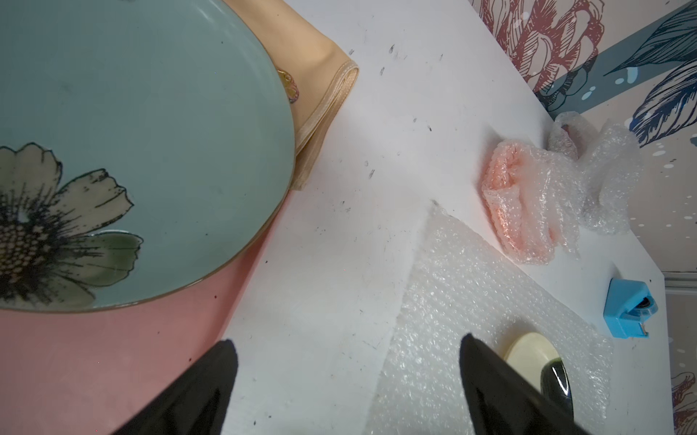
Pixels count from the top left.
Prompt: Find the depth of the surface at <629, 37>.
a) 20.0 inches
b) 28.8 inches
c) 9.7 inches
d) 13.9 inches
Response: d)

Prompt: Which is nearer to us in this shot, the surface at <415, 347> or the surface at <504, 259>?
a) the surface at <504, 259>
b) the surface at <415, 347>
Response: b)

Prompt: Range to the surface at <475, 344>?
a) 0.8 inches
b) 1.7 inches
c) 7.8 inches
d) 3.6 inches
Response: d)

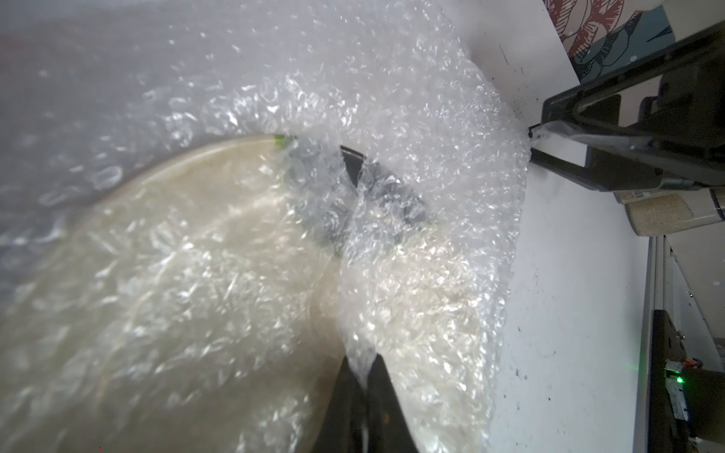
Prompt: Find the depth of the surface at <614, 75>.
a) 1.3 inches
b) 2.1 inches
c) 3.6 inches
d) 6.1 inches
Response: d)

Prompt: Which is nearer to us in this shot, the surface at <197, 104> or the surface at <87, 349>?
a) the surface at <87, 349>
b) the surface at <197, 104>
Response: a)

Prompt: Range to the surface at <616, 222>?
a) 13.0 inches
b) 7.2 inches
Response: a)

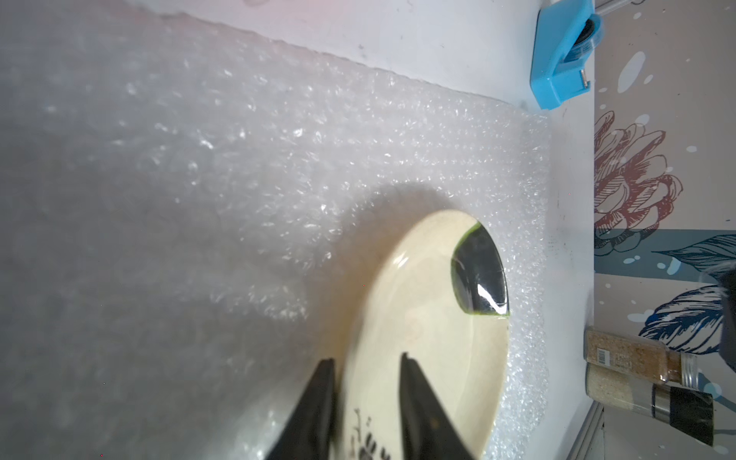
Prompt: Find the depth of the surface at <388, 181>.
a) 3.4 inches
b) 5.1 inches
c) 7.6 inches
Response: b)

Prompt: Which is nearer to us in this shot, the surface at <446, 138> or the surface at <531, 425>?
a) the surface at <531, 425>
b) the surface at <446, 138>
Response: b)

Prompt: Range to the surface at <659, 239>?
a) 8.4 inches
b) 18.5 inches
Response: b)

